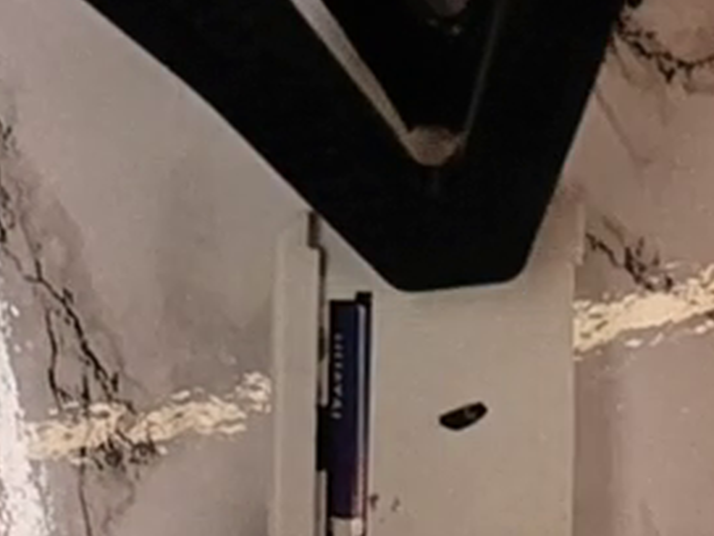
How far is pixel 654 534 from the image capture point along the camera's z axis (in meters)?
0.125

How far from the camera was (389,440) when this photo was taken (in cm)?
10.3

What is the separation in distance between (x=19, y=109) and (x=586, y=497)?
0.331ft

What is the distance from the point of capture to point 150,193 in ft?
0.419

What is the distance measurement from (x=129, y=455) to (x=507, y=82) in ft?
0.258

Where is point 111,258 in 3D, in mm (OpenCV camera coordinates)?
(-35, -1, 127)

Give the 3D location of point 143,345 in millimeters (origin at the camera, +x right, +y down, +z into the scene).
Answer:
(-30, 11, 126)

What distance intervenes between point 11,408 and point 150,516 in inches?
1.00

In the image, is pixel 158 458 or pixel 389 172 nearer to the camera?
pixel 389 172

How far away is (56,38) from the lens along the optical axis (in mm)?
129

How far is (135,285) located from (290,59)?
58 millimetres

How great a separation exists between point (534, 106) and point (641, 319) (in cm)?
6.0

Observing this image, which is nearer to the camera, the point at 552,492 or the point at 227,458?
the point at 552,492

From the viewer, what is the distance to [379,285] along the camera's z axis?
0.106m

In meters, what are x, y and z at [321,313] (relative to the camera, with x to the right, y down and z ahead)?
(-0.004, 0.005, 0.106)

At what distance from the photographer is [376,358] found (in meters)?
0.104

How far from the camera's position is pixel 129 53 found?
12.9 centimetres

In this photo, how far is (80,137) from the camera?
12.8 cm

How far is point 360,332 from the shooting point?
105mm

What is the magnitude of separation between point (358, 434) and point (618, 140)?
6.0 centimetres

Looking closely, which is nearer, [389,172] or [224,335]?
[389,172]
